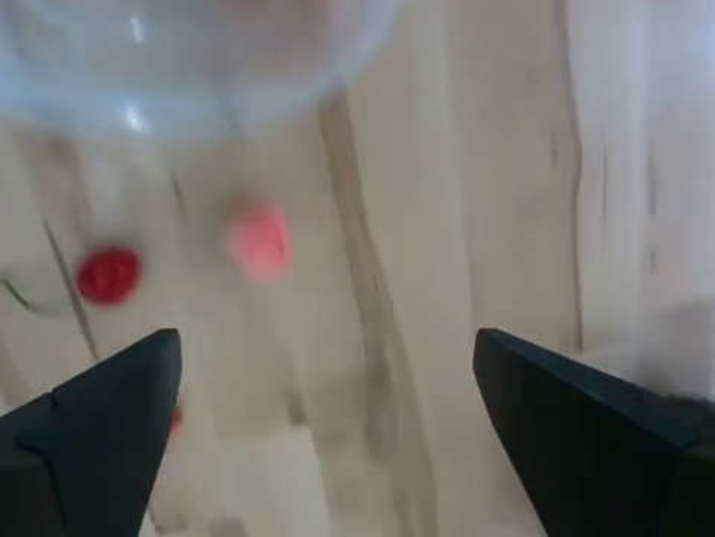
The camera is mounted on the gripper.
Let me know the depth of the red ball at (110, 269). I need it in centimeters. Round it. Say it as you would aloud.
Answer: Nineteen centimetres
Wider than 0.98 centimetres? I mean the red ball at (110, 269). (yes/no)
Answer: Yes
